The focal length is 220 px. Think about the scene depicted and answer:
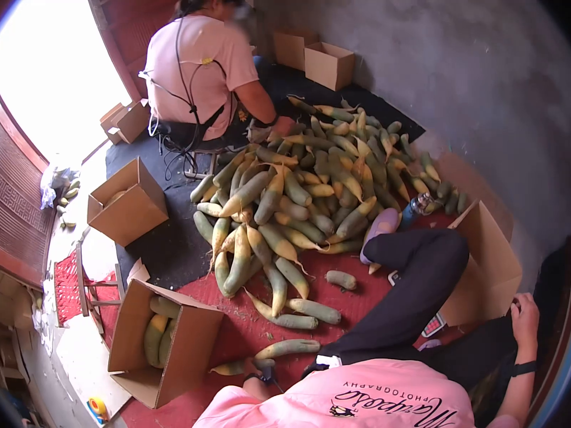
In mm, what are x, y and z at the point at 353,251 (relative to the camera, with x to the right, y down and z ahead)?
(274, 152, 847)

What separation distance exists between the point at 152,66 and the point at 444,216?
1.462 meters

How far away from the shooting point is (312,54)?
140.1 centimetres

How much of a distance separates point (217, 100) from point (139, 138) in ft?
3.960

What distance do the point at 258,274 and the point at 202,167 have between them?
0.710 meters

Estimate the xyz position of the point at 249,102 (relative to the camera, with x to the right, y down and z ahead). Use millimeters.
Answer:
(-126, -396, 696)

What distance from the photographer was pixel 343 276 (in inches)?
30.52

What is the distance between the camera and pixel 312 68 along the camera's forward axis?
4.928 feet

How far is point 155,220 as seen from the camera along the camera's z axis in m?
0.927

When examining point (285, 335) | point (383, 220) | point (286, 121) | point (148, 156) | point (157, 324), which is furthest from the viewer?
point (148, 156)

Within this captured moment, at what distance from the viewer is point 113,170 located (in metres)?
1.236

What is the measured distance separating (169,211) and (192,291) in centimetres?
43.8

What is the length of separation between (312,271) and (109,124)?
178.0 centimetres

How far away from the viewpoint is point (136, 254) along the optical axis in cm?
90.8

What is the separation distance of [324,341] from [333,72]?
5.541 ft

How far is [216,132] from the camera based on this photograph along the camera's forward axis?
756 millimetres

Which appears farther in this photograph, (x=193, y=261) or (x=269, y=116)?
(x=193, y=261)

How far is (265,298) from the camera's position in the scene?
2.619 feet

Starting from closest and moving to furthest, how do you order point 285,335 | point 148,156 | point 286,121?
point 285,335 → point 286,121 → point 148,156

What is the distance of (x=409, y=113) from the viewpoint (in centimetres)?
135.4

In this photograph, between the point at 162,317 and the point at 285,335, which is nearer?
the point at 162,317

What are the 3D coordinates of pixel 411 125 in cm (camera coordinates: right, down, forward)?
(94.8, -66.5, 135.5)

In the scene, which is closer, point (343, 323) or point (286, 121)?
point (343, 323)
